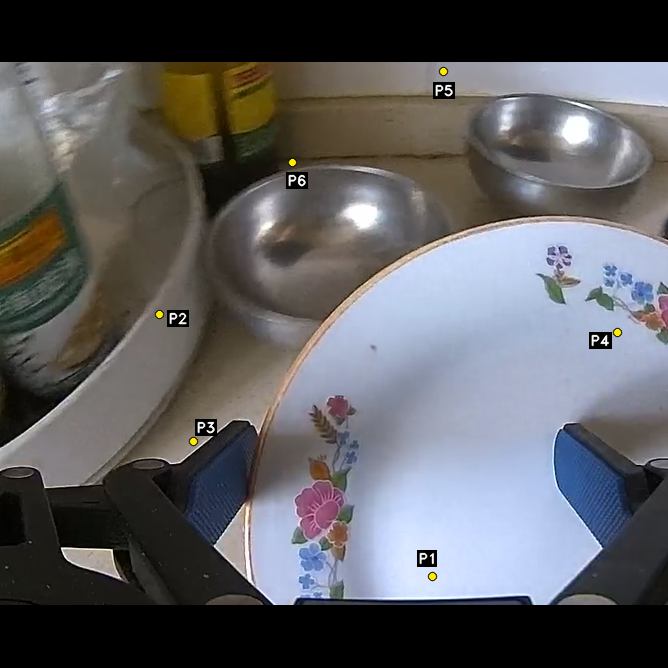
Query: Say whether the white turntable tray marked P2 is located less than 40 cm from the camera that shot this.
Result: Yes.
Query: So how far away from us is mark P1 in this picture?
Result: 14.2 cm.
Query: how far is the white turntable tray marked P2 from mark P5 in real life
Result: 26.7 cm.
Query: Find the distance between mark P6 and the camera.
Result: 41.6 cm.
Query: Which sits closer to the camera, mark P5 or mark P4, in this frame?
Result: Mark P4.
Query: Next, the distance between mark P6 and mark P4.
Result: 31.3 cm.
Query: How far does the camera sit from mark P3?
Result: 26.7 cm.
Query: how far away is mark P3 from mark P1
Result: 15.4 cm.
